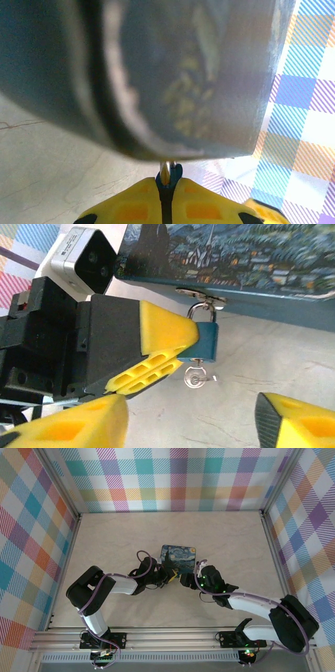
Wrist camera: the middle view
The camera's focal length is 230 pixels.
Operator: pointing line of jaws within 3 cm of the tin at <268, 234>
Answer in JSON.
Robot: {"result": false}
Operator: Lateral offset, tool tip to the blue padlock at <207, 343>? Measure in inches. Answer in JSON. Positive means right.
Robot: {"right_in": 0.4}
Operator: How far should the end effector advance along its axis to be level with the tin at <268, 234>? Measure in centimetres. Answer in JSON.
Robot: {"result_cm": 4.4}
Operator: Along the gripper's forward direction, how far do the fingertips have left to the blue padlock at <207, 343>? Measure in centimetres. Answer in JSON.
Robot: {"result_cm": 5.4}
